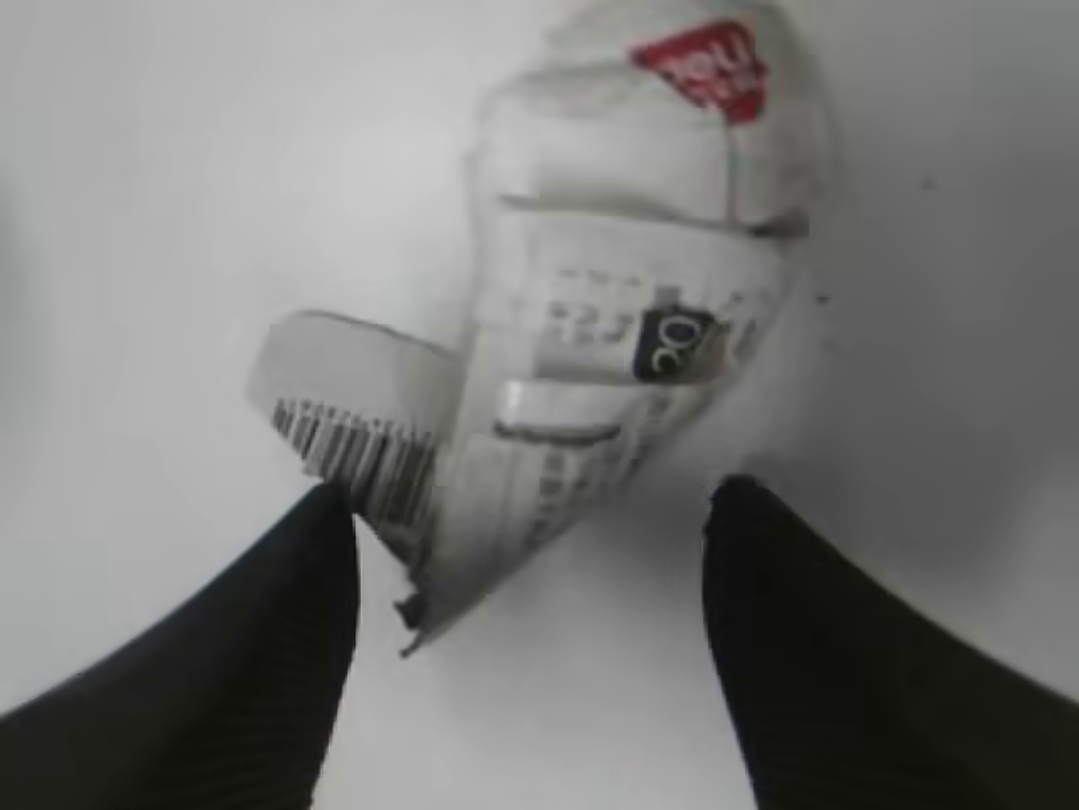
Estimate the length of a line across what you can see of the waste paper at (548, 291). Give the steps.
Actual size ≈ 4.3 cm
Opposite edges: (472, 216), (684, 423)
Size in pixels = √((684 − 472)² + (423 − 216)²) = 296 px
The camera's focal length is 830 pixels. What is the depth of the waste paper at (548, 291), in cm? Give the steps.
Distance from the camera = focal length × actual size ÷ size in pixels = 830 × 4.3 ÷ 296 = 12.1 cm
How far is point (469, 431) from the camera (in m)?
0.124
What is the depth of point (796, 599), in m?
0.088
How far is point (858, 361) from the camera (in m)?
0.116
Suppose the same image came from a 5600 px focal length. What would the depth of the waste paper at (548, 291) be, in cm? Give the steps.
Distance from the camera = focal length × actual size ÷ size in pixels = 5600 × 4.3 ÷ 296 = 81.4 cm
